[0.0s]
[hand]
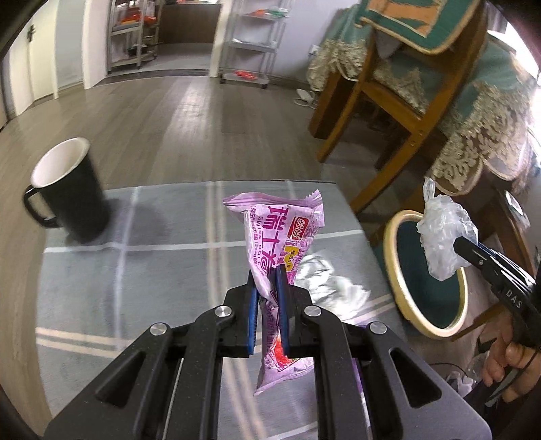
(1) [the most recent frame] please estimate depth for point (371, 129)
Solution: 133.6 cm.
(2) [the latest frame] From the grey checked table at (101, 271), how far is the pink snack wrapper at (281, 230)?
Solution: 22.7 cm.
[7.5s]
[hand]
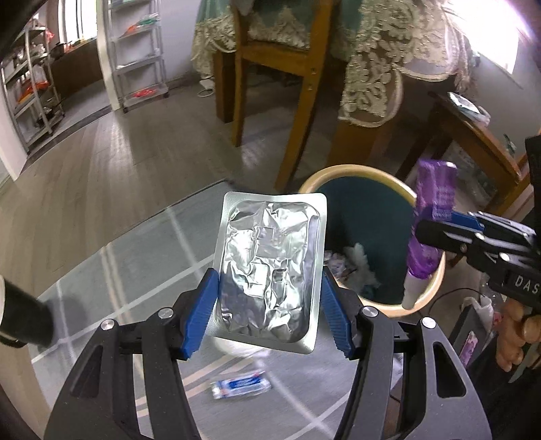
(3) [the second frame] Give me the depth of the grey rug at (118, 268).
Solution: 23.2 cm.
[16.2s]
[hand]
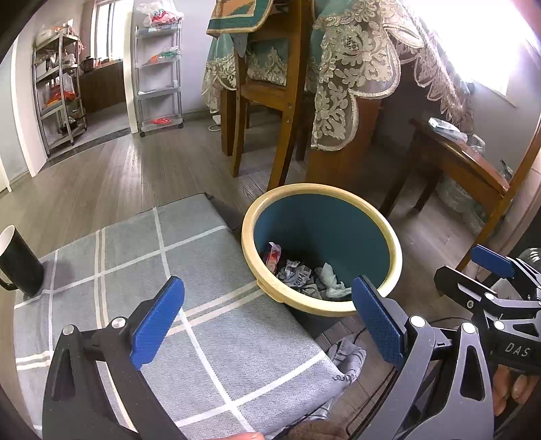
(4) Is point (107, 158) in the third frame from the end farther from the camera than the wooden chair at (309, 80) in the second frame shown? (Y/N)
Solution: Y.
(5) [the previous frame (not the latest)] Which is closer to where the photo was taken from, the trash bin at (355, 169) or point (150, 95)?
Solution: The trash bin at (355, 169).
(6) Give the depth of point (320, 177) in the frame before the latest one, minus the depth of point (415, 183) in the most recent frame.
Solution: -74.4 cm.
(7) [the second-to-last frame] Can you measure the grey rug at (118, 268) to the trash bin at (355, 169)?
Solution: 40.8 cm.
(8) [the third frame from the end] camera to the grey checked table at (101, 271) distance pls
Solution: 18.5 cm.
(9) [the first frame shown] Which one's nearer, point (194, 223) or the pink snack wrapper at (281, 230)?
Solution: The pink snack wrapper at (281, 230).
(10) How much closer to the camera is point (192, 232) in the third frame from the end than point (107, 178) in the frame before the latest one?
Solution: 39.0 cm.
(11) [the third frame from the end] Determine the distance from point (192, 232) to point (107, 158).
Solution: 65.3 cm.
